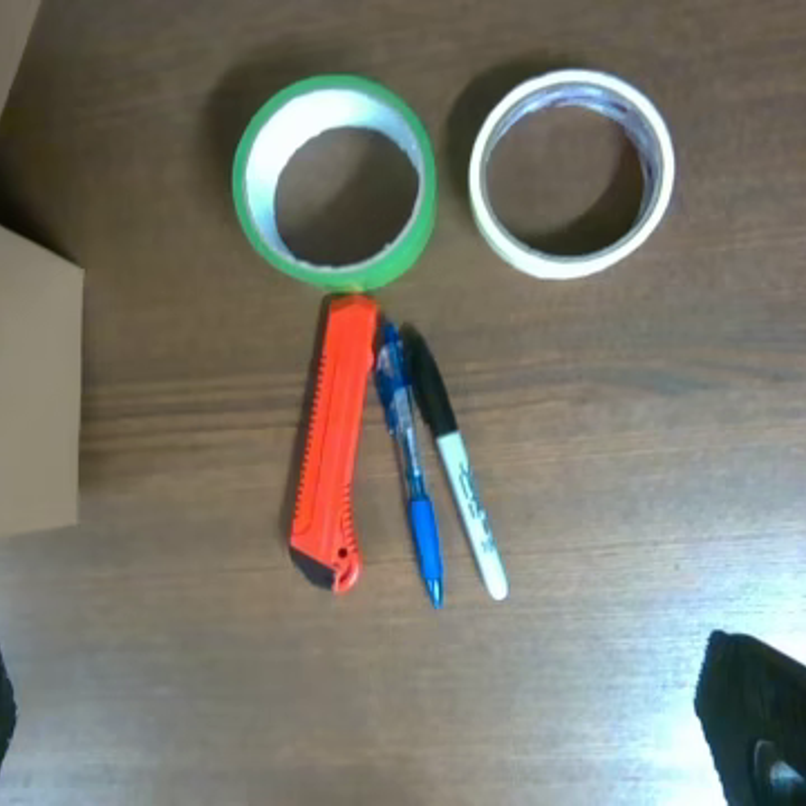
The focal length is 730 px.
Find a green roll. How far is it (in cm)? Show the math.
Location: (330, 101)
Opposite edges: (334, 77), (334, 289)
Size in pixels = 289 - 77 = 212 px
Actual size ≈ 9.2 cm
Depth = focal length · actual size / size in pixels = 730 · 9.2 / 212 = 31.7 cm
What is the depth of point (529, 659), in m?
0.370
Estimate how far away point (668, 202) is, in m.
0.327
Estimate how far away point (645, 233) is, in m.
0.328
